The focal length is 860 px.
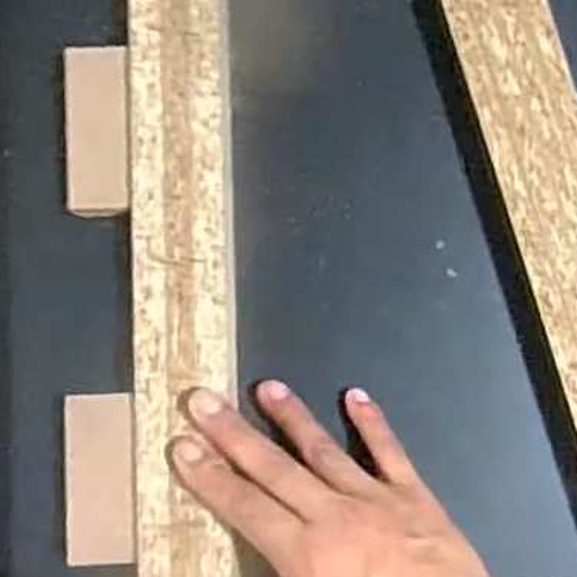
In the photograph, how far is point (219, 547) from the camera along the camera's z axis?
0.406 metres

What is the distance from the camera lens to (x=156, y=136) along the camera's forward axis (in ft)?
1.447

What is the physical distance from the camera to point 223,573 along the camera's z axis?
1.326 ft

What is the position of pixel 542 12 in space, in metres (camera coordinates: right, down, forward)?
(0.126, -0.136, 0.423)

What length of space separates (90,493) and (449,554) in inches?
6.76

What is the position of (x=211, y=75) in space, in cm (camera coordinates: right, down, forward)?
(-3.4, -10.1, 44.2)

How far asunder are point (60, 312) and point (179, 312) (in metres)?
0.077

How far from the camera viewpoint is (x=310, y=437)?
0.411 m

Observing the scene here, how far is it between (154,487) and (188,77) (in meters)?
0.197

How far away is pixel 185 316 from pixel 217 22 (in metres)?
0.146

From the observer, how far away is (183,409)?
1.365ft

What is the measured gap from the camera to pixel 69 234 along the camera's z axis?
46.7 centimetres

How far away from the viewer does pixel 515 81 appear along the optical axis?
0.419 metres

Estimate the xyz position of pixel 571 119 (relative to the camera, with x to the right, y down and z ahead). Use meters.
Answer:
(0.139, -0.082, 0.412)

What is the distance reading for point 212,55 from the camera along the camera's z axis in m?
0.444

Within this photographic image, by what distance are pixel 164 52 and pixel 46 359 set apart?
6.45 inches

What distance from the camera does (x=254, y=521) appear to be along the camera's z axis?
38.1cm

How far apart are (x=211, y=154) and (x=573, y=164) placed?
0.573ft
